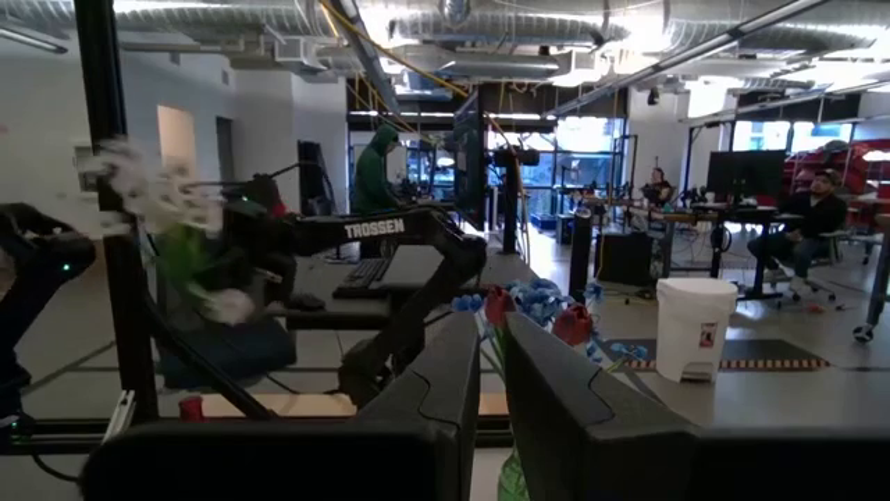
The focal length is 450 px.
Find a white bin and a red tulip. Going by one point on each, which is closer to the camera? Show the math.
White bin: at (697, 299), depth ≈ 279.5 cm
Red tulip: at (573, 326), depth ≈ 43.7 cm
Depths: 43.7 < 279.5
Answer: red tulip
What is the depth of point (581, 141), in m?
5.976
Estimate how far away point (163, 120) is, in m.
5.026
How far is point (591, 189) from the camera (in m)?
5.850
